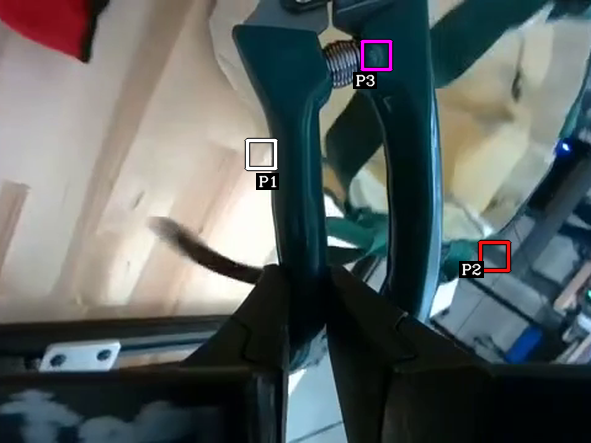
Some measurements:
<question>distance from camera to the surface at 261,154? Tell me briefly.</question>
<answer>Roughly 302 mm.</answer>
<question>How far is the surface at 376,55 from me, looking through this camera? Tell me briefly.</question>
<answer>Roughly 101 mm from the viewpoint.</answer>
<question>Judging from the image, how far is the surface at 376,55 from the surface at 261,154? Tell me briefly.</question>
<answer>approx 206 mm</answer>
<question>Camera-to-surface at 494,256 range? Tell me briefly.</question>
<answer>2745 mm or so.</answer>
